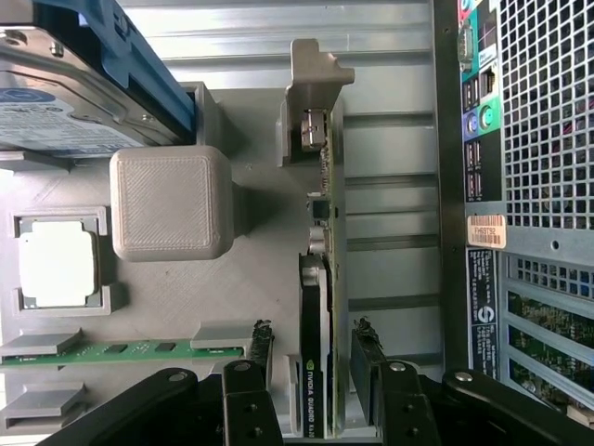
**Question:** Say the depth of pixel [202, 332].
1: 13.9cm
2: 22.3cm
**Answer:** 2

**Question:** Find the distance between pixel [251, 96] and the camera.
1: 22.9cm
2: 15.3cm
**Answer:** 1

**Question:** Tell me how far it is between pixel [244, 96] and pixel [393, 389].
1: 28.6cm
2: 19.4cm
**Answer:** 2

